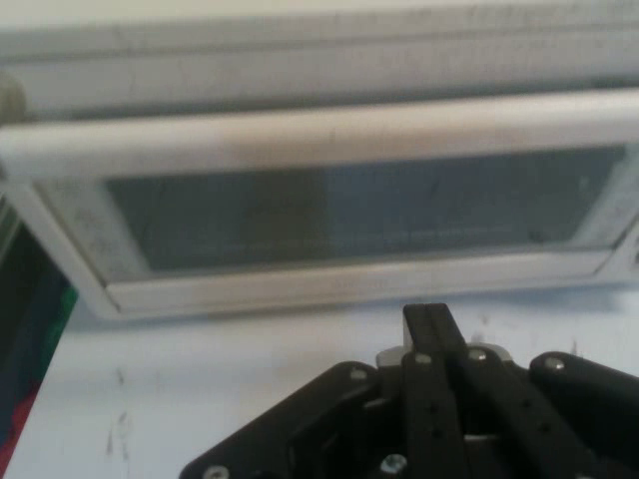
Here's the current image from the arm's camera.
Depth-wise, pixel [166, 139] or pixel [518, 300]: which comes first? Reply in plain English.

Pixel [166, 139] is nearer the lens.

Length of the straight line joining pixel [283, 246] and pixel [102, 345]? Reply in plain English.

7.4 inches or so.

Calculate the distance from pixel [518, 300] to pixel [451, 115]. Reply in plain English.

Estimated: 11.9 inches.

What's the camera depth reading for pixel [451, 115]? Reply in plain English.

Approximately 10.1 inches.

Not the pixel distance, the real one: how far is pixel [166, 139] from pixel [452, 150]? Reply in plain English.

4.9 inches or so.

